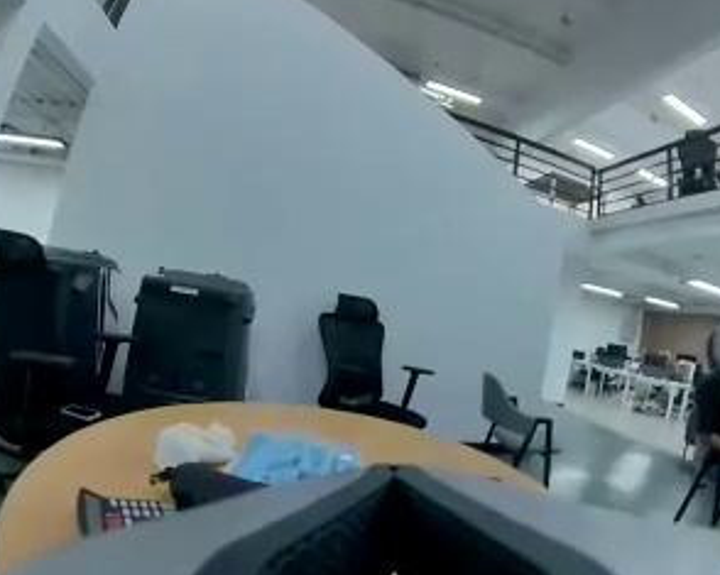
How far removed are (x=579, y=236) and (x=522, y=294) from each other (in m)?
2.371

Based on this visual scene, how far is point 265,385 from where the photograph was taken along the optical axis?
2.338 m

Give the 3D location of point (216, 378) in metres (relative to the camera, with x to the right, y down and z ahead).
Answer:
(-0.691, 0.434, 1.712)

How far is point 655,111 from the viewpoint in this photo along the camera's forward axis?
4.130 m

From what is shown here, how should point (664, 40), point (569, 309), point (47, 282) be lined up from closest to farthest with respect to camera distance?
point (47, 282)
point (664, 40)
point (569, 309)

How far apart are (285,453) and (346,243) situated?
194.6cm

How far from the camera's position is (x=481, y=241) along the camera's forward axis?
107.99 inches

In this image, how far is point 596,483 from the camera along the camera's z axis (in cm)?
242.7

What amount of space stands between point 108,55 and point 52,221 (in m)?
1.234

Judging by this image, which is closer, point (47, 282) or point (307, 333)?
point (47, 282)

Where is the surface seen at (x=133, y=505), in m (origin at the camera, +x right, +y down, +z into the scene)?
(-0.308, 0.290, 0.418)

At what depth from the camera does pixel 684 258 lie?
12.794 feet

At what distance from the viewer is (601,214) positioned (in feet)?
14.064

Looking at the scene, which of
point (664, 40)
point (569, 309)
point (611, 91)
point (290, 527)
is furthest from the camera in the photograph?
point (569, 309)

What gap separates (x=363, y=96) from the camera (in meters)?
2.530

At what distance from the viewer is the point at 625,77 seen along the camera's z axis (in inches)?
146.42

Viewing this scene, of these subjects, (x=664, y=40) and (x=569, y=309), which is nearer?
(x=664, y=40)

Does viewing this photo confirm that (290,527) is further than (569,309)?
No

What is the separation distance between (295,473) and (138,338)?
133.8 centimetres

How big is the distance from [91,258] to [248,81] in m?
1.531

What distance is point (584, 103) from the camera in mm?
4345

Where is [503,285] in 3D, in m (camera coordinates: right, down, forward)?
(1.130, -0.019, 2.786)

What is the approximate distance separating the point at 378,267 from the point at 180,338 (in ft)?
4.479
